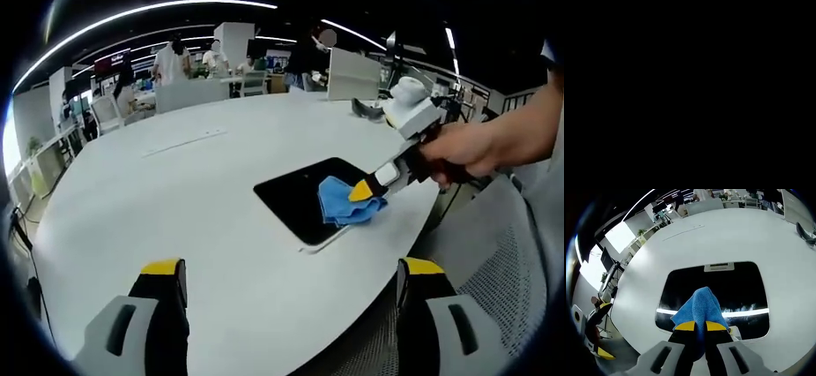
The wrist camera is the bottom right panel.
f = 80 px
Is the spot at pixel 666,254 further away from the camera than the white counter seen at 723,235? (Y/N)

Y

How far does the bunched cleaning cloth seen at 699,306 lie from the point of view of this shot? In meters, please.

0.111 meters

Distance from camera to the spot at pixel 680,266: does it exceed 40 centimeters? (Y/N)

N

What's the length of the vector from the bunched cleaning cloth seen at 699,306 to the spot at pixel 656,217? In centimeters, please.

445.0 centimeters

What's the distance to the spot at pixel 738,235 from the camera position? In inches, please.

9.2 inches

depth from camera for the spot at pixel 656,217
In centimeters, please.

281.3 centimeters

